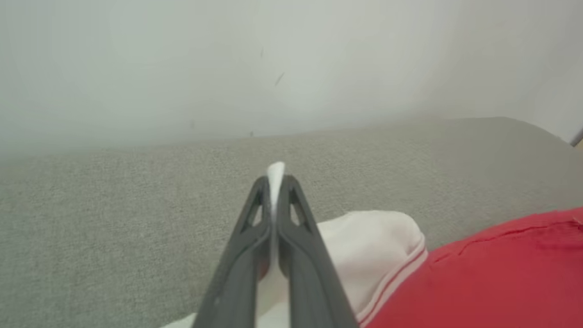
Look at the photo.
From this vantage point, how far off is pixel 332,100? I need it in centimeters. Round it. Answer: 52
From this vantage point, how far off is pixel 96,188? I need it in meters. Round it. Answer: 0.22
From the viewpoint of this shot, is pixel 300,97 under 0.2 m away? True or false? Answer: false
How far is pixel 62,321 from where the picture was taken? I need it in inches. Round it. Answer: 5
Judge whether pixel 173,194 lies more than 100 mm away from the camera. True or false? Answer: true
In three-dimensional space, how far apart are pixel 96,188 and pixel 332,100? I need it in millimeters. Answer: 385
